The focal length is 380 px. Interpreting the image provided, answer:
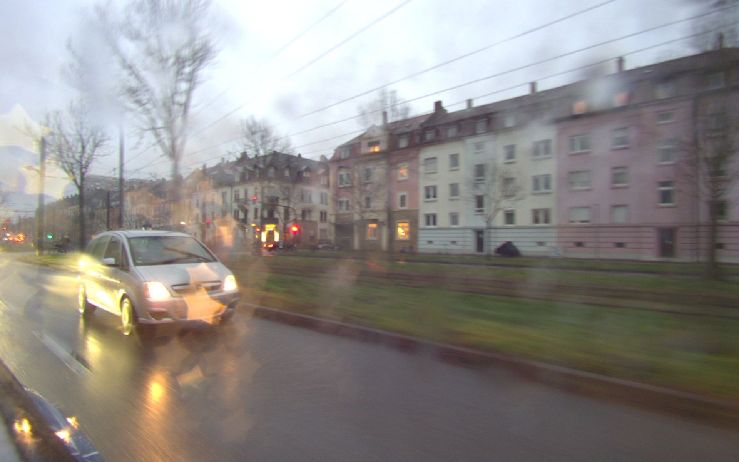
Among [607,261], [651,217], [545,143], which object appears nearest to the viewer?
[607,261]

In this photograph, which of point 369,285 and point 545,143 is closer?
point 369,285

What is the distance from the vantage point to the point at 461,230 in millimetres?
40580

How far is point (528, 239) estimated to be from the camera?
1418 inches

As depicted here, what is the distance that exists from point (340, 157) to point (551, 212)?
2855 centimetres

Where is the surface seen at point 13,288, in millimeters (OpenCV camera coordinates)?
(-10466, 1716, 11478)

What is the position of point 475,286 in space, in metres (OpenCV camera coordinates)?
(2.99, 1.48, 10.26)

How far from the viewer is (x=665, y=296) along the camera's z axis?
27.9 feet

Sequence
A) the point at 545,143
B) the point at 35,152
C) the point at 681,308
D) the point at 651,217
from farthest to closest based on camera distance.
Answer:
the point at 545,143, the point at 651,217, the point at 35,152, the point at 681,308

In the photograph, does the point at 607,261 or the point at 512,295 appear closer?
the point at 512,295

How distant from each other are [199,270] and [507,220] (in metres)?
35.7

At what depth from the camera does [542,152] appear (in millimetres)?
35668

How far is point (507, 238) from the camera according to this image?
1471 inches

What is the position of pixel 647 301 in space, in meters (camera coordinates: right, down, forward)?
(5.72, 1.40, 7.76)

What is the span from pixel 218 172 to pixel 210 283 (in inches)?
2937

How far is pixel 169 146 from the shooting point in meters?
12.1

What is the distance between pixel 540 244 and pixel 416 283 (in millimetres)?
28381

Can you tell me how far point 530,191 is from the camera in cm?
3606

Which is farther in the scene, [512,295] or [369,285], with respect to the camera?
[369,285]

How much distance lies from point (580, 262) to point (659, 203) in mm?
8746

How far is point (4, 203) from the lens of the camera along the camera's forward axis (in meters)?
51.1

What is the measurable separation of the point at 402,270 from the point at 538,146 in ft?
95.9

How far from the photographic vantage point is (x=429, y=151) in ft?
143
